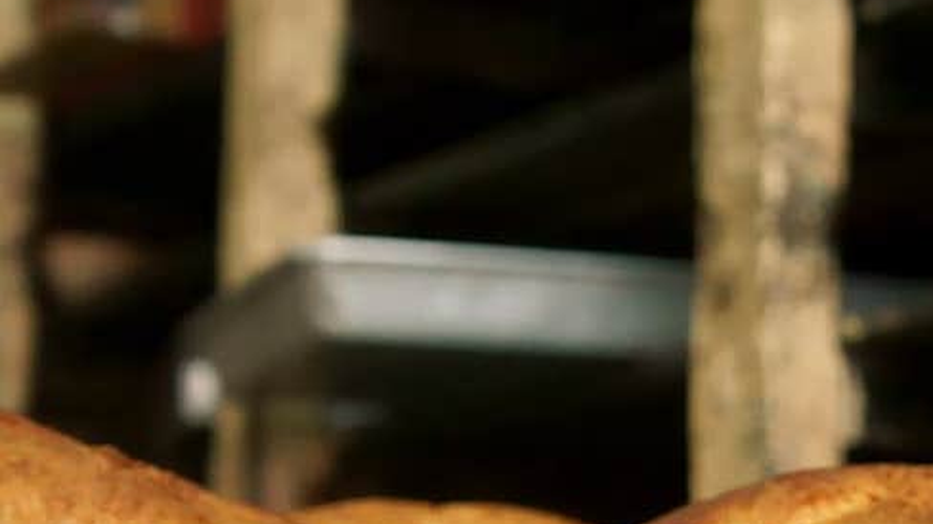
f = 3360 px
Q: Guess how far the metal baking pan at 448,326 is from the lens. Answer in metres.
A: 1.90 metres.
Q: Which is closest to the camera between the spot at 8,519 and the spot at 846,75?
A: The spot at 8,519.
Q: At what distance from the camera does the spot at 891,375 appear in metres?
A: 1.85 metres.
Q: What's the distance from my viewpoint to the spot at 775,306 in metres?
A: 1.81 metres.
Q: In three-dimensional space, how far apart are the metal baking pan at 448,326 and the spot at 8,519 in metres?
A: 0.72 metres.
Q: Find the distance between the spot at 775,306 and the spot at 891,375. Answer in metres.
A: 0.09 metres.
